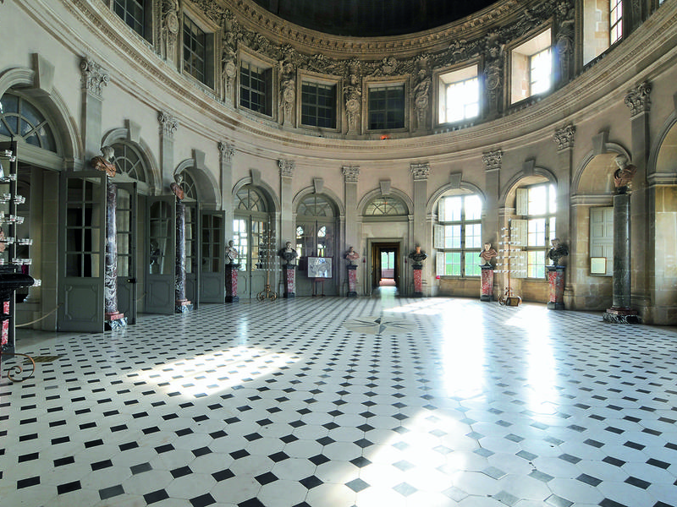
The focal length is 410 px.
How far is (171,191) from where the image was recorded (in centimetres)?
1051

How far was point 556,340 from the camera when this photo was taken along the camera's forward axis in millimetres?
7432

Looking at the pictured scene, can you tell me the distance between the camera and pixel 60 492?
8.25 ft

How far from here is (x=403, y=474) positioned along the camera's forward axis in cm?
282

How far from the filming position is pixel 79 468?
9.19ft

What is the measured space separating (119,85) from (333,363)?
7.60 m

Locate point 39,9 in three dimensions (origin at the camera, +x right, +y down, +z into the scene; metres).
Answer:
(-4.80, -3.92, 6.44)

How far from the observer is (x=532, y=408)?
4078 mm

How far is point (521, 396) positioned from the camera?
4412 millimetres

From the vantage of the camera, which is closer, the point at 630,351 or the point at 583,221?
the point at 630,351

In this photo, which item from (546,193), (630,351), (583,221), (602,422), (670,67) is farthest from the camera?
(546,193)

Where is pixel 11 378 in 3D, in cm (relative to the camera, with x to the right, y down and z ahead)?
(-376, 143, 460)

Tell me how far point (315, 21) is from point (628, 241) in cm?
1344

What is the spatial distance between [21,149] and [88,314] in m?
2.99

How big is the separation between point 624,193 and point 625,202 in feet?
0.73

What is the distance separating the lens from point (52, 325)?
24.7 ft

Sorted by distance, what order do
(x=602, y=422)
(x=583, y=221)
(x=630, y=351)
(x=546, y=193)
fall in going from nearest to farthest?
(x=602, y=422) < (x=630, y=351) < (x=583, y=221) < (x=546, y=193)

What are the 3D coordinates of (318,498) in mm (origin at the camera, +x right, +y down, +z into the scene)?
(-125, 1512, 2538)

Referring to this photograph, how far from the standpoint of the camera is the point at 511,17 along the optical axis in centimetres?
1409

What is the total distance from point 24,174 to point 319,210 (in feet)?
33.1

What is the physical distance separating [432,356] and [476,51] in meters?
13.1

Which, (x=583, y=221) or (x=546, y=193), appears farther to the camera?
(x=546, y=193)

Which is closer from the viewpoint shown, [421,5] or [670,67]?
[670,67]
